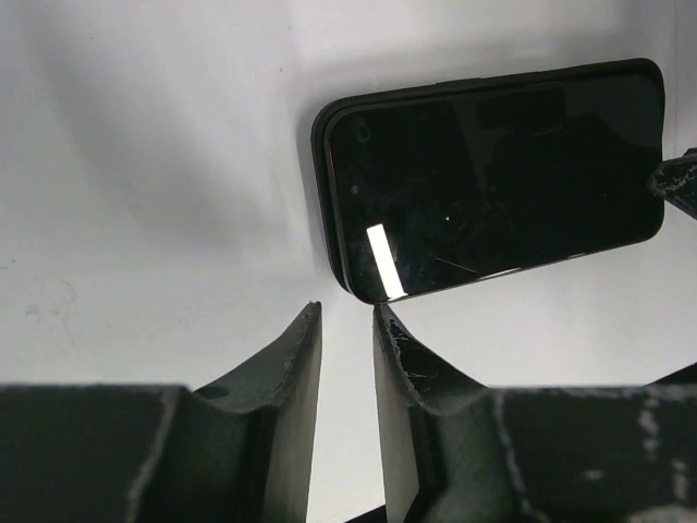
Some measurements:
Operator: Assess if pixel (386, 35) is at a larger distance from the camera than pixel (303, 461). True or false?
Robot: True.
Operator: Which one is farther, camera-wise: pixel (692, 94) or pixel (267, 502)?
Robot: Pixel (692, 94).
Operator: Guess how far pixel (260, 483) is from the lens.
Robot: ~0.061 metres.
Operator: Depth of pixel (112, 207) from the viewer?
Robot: ~0.145 metres.
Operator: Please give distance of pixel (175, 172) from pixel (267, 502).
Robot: ~0.115 metres.
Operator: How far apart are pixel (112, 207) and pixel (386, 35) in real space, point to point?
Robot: ~0.113 metres.
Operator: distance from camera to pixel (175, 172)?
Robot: ~0.147 metres.
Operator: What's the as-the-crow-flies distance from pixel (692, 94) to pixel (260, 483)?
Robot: ~0.238 metres.
